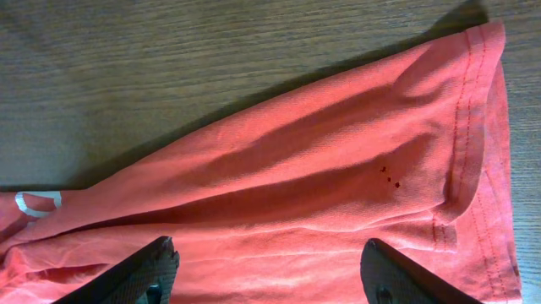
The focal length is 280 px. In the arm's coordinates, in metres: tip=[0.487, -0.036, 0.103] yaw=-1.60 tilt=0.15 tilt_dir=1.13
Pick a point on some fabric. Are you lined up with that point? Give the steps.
Fabric: pixel (363, 159)
Going straight down, the gripper lands at: (288, 153)
Offset right in the image ≈ 0.050 m
Offset up in the image ≈ -0.005 m
Image right, in the arm's axes = (cos(yaw), sin(yaw)) = (cos(-1.60), sin(-1.60)) = (-0.029, -1.000)
Image up, in the arm's axes = (-sin(yaw), cos(yaw)) = (1.000, -0.029)
Move = offset right × image right + offset up × image up = 0.050 × (-0.029, -1.000) + (-0.005) × (1.000, -0.029) = (-0.006, -0.050) m
Target = tip + move = (0.487, -0.036) + (-0.006, -0.050) = (0.481, -0.086) m
Length of the move = √((-0.006)² + (-0.050)²) = 0.050 m
Lined up (within 0.02 m)? 0.050 ≥ 0.02, so no
